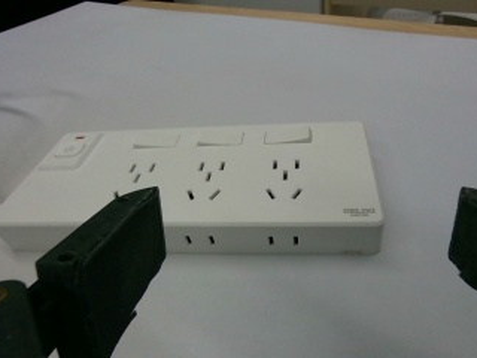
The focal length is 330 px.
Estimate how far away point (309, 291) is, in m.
0.155
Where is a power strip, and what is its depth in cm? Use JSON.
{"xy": [269, 191], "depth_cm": 17.3}
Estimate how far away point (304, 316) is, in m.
0.146
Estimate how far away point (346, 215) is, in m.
0.156
